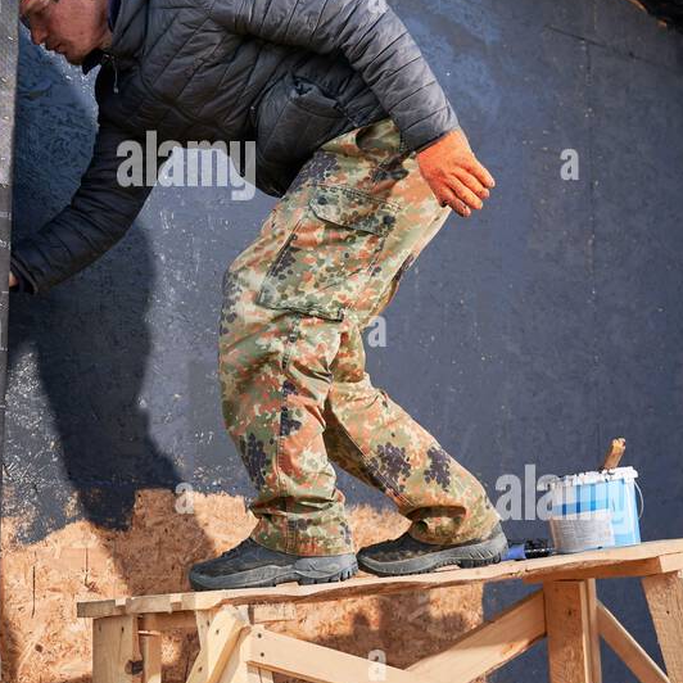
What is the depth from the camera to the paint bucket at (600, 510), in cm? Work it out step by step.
Edges: (547, 510), (640, 510)
True size across the line of sight: about 22.6 cm
Size in the image = 640 - 547 = 93 px
Focal length: about 1540 px
Depth = focal length * true size / size in the image = 1540 * 22.6 / 93 = 374.2 cm
